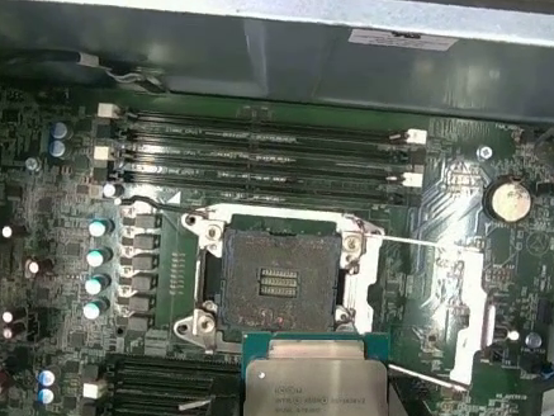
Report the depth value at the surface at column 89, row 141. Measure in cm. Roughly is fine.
Depth: 26 cm.
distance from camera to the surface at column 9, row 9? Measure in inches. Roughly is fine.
6 in, roughly.
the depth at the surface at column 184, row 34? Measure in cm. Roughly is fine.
It's roughly 16 cm from the lens.
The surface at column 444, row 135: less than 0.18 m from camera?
No.
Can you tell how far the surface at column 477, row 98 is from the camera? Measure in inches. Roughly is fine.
8 in from the camera.
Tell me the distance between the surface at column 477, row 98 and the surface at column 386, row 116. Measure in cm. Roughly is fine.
Best guess: 5 cm.
